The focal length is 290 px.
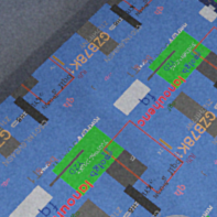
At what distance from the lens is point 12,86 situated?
0.52m

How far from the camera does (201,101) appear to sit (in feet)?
1.30

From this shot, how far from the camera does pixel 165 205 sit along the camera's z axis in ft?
1.15

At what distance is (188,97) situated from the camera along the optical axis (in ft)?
1.32

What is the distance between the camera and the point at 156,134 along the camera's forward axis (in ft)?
1.28
